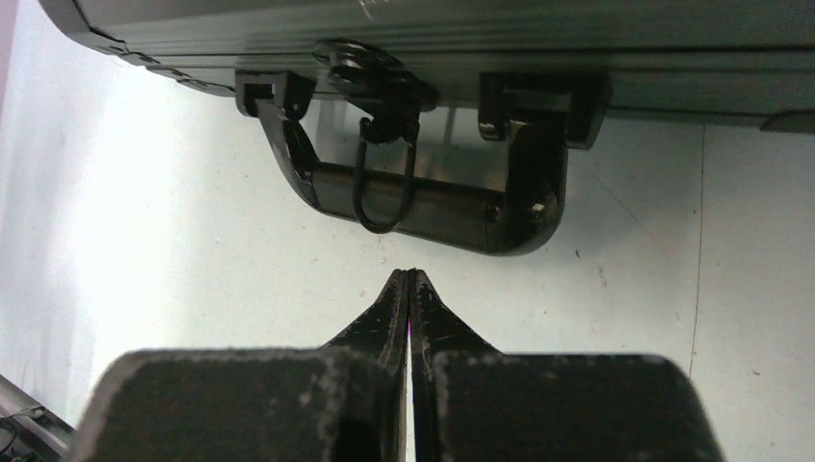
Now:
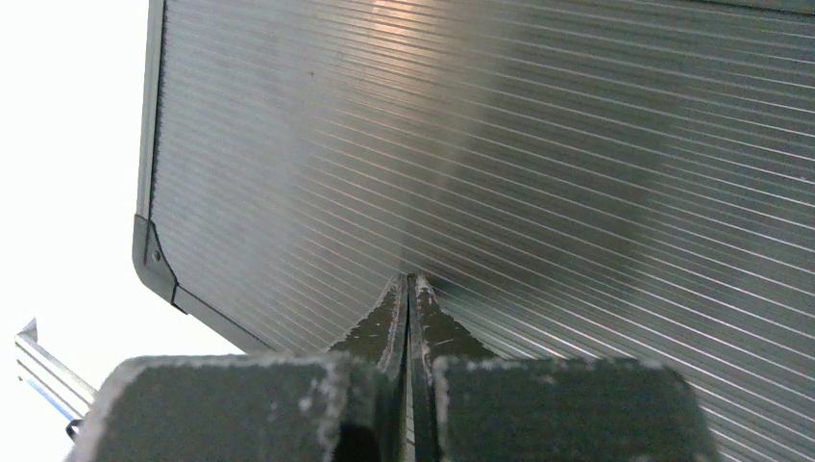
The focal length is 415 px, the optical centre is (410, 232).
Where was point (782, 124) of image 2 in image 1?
out of view
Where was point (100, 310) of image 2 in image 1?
[41, 267]
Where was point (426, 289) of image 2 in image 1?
on the gripper
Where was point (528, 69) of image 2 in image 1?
out of view
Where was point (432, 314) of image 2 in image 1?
on the gripper
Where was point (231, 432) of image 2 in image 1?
on the gripper
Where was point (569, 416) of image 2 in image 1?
on the gripper
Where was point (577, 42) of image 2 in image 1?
out of view
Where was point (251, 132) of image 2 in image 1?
out of view
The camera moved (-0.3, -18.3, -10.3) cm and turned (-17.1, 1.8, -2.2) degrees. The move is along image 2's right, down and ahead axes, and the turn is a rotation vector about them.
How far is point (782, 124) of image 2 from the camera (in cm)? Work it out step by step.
Same point in image 1: out of view, so can't triangulate
Estimated depth: about 9.5 cm
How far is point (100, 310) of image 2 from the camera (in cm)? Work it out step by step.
Same point in image 1: (41, 267)
Lens distortion: small
With the camera's turn undone = (41, 267) rotated by (17.1, -1.8, 2.2) degrees = (8, 125)
Disparity in y = 125 - 310 = -185 px
Pixels from centre = 125 - 232 = -107 px
Depth = (focal length * move down - pixels from centre * move ahead) / disparity = (415 * (-18.3) - (-107) * (-10.3)) / (-185) = (-7594.5 - 1102.1) / (-185) = -8696.6 / (-185) = 47.0 cm
